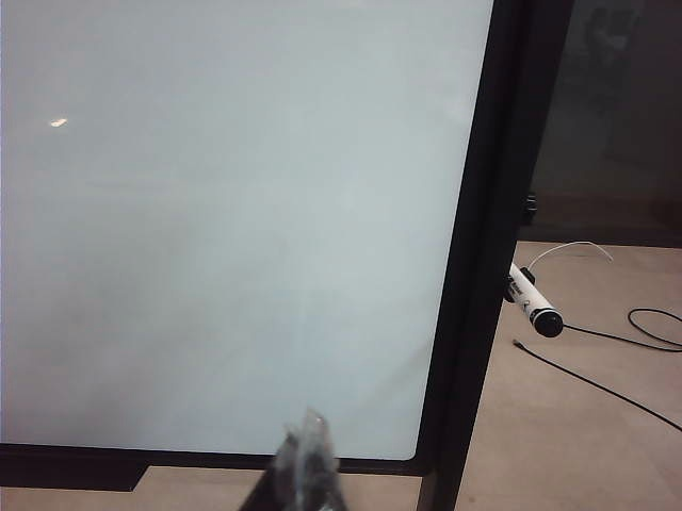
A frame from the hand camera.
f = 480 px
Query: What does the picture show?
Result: A large pale, frosted-looking panel in a dark frame stands over a beige floor, with a white tube and some cables lying to the right and a blurry gripper tip at the bottom.
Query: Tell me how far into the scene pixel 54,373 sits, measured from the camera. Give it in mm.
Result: 344
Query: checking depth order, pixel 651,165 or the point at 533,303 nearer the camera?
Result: point at 533,303
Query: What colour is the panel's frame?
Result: Black
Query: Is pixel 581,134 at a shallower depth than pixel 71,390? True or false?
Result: False
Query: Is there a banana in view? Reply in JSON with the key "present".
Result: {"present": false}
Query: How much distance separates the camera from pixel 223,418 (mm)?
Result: 363
